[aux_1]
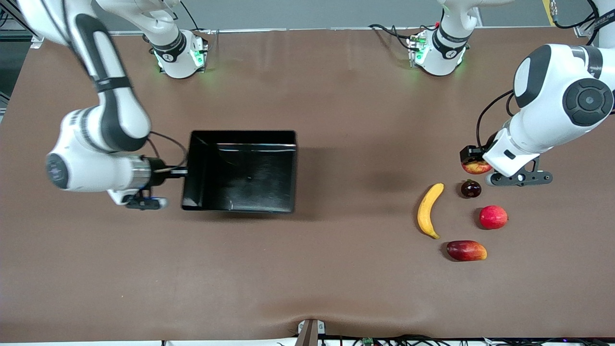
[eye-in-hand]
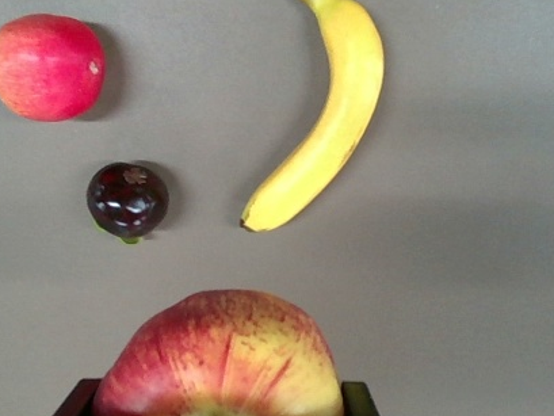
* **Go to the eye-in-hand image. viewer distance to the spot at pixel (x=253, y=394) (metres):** 0.125
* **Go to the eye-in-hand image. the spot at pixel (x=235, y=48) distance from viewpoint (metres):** 0.404
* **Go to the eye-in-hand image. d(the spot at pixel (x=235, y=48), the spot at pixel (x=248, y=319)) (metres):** 0.309
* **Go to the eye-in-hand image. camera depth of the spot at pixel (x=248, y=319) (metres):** 0.135
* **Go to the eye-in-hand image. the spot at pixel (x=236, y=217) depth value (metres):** 0.439
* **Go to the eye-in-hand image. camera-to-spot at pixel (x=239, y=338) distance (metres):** 0.130
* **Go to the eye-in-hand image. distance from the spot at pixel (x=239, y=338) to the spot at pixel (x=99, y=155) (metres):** 0.336
